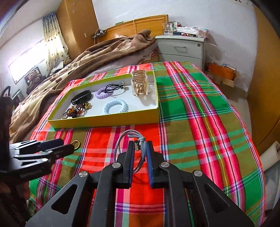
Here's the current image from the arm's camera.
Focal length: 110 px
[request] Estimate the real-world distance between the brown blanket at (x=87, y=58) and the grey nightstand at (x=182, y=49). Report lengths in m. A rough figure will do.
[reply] 0.94
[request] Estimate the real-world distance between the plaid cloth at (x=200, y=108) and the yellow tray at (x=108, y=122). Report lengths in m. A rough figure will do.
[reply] 0.18
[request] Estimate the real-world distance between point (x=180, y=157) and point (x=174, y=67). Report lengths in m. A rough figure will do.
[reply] 0.31
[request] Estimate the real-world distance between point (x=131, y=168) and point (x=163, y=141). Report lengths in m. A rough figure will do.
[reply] 0.09
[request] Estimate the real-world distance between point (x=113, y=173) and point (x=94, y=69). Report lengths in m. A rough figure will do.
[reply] 0.64
